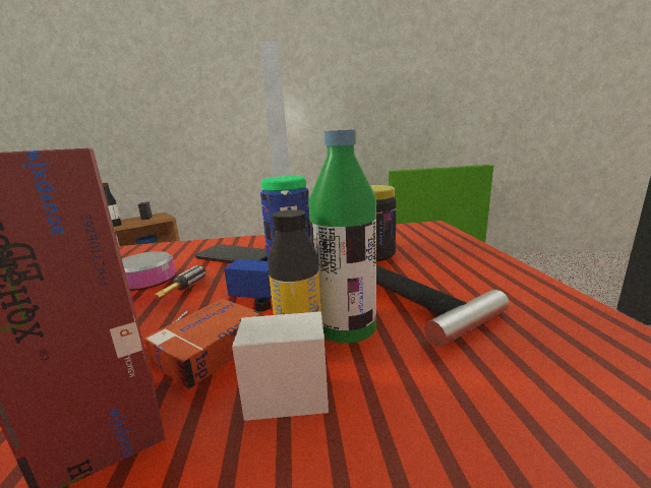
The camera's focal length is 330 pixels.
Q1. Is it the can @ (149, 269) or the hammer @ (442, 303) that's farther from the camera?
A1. the can

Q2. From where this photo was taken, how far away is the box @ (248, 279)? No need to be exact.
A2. 17 inches

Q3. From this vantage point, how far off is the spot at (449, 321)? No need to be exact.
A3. 13 inches

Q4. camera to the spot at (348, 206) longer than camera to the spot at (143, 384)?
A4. yes

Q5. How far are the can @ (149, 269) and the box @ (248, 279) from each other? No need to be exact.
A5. 7 inches

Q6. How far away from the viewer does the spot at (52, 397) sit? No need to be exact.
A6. 8 inches

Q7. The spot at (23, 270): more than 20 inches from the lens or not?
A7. no

